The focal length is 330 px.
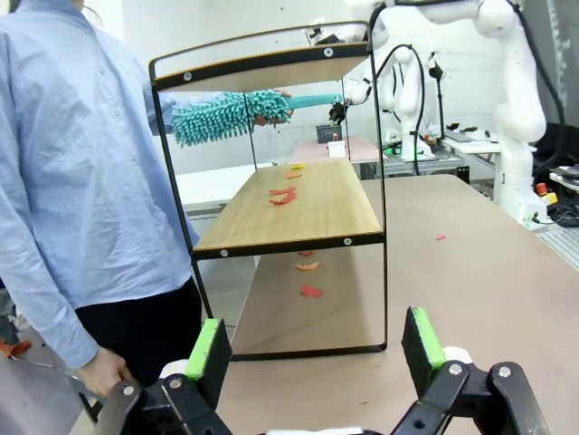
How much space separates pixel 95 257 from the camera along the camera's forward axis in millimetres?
444

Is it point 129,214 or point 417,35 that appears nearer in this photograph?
point 129,214

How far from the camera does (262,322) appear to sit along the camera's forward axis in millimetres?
465

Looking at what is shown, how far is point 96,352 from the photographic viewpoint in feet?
1.30

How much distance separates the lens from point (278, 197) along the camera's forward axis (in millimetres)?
476

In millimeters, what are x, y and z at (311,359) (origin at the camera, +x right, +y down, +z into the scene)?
(27, 169, 382)

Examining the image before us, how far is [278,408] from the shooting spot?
316mm

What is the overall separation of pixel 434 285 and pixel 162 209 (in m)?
0.49

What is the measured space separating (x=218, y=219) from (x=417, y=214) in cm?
53.3

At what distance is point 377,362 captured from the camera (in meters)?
0.36

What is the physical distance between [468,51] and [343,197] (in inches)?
152.97

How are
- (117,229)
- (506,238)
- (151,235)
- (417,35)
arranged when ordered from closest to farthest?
(117,229)
(151,235)
(506,238)
(417,35)

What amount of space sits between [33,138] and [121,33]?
5.554 ft

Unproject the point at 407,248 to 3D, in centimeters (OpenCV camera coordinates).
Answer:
(22.9, 5.1, 61.1)

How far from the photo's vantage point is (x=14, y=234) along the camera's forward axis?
31.4cm

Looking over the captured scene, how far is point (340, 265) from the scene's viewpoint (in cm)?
59.3

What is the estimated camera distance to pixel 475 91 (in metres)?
3.25

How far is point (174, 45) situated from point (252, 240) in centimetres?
263.3

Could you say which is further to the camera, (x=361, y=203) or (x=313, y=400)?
(x=361, y=203)

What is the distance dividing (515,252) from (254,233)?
19.79 inches

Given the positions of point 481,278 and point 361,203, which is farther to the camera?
point 481,278

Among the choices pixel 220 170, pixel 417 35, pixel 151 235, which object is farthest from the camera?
pixel 417 35

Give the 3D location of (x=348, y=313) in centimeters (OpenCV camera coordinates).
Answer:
(8.5, 13.0, 45.7)
